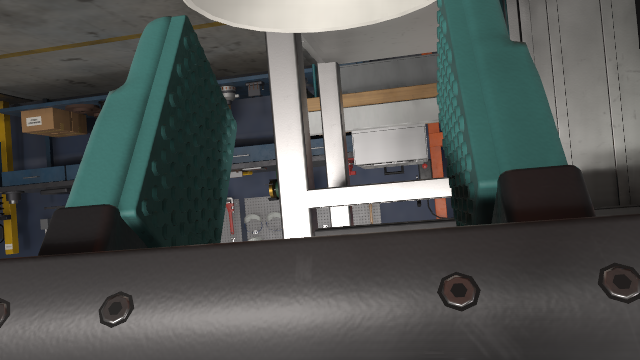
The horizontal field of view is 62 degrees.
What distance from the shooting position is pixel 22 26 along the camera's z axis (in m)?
3.19

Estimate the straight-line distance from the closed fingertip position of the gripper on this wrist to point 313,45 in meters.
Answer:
0.78

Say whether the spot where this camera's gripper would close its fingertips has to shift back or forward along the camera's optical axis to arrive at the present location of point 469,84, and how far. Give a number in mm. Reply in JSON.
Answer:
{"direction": "back", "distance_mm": 38}

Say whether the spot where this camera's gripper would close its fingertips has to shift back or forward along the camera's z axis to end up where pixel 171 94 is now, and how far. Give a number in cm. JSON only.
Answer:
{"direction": "back", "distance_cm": 2.4}

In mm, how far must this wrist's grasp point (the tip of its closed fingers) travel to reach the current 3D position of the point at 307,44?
771

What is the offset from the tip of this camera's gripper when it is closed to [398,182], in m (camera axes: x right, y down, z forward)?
(0.093, 0.031, 0.508)

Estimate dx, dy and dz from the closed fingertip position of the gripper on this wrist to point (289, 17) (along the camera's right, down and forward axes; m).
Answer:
(-0.015, -0.048, 0.122)

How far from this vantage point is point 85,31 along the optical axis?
11.050 ft

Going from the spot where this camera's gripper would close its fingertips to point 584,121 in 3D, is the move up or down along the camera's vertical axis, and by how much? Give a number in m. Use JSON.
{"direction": "up", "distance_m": 0.037}

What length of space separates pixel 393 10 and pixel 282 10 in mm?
51

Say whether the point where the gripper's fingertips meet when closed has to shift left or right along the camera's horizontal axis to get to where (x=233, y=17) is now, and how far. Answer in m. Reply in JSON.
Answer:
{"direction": "left", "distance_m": 0.039}

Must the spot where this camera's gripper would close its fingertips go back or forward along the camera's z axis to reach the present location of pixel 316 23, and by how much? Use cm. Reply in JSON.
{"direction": "forward", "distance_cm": 12.5}

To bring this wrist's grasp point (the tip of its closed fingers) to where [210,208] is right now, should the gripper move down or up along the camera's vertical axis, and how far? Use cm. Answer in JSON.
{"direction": "down", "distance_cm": 3.5}

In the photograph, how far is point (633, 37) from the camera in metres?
0.59

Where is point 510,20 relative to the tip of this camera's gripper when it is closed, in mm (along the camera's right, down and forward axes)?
(205, -144, 450)

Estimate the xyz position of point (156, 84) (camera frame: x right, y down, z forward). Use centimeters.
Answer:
(-3.2, -1.9, 10.5)

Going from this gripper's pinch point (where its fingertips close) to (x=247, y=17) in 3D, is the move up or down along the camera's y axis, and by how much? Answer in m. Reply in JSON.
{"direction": "up", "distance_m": 0.045}

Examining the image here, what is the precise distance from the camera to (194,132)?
0.379 ft

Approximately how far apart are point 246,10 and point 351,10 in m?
0.05
